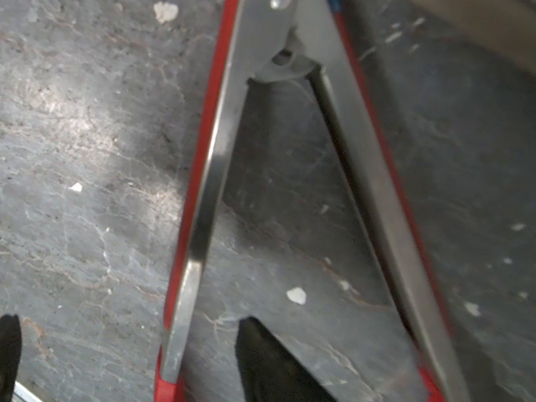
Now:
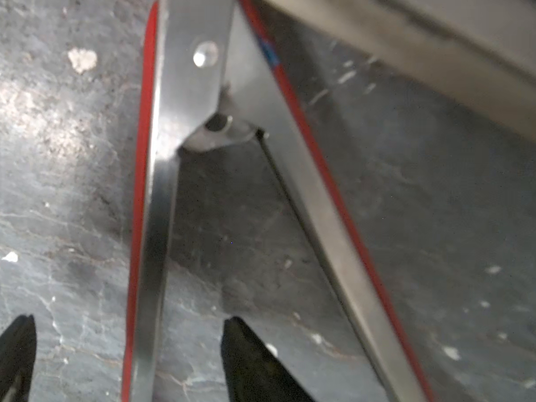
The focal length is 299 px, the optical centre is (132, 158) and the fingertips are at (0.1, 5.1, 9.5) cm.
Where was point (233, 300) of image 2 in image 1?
[270, 240]
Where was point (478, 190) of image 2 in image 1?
[506, 149]
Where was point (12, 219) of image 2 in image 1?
[83, 151]
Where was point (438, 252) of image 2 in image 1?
[466, 206]
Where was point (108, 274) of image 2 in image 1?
[160, 208]
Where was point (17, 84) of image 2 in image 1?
[107, 30]
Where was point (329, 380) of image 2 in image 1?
[352, 329]
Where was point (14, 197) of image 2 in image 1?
[88, 132]
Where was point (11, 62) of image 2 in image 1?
[105, 11]
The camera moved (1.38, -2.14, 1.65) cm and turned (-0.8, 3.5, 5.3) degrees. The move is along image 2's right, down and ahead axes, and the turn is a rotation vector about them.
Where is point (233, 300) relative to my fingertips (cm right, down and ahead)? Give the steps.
Match in image 1: (270, 240)
Lens distortion: small
Corrected for the turn = (270, 240) rotated by (0.8, -3.5, -5.3) degrees = (255, 222)
Parallax in y = 222 - 300 = -78 px
Pixels from centre = 222 - 158 = 64 px
Depth = (focal length · move down - pixels from centre · move ahead) / parallax = (299 · (-2.14) - 64 · 1.65) / (-78) = (-639.86 - 105.6) / (-78) = -745.46 / (-78) = 9.6 cm
Right of the camera ≈ 3.2 cm
Down from the camera ≈ 4.2 cm
From the fingertips = (right, down, depth) - fingertips = (3.2, 4.2, 9.6) - (0.1, 5.1, 9.5) = (3.1, -0.9, 0.1) cm
Would closing now pinch that exact spot? maybe
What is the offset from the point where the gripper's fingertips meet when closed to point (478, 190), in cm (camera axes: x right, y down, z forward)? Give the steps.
Match in image 1: (506, 149)
Lens distortion: small
Corrected for the turn = (506, 149) rotated by (0.8, -3.5, -5.3) degrees = (460, 114)
Parallax in y = 114 - 190 = -76 px
Pixels from centre = 114 - 158 = -44 px
Depth = (focal length · move down - pixels from centre · move ahead) / parallax = (299 · (-2.14) - (-44) · 1.65) / (-76) = (-639.86 - (-72.6)) / (-76) = -567.26 / (-76) = 7.5 cm
Right of the camera = (x - centre x) · depth / focal length = (478 - 132) · 7.5 / 299 = 8.7 cm
Down from the camera = (y - centre y) · depth / focal length = (190 - 158) · 7.5 / 299 = 0.8 cm
From the fingertips = (right, down, depth) - fingertips = (8.7, 0.8, 7.5) - (0.1, 5.1, 9.5) = (8.6, -4.3, -2.0) cm
Would closing now pinch that exact spot? no
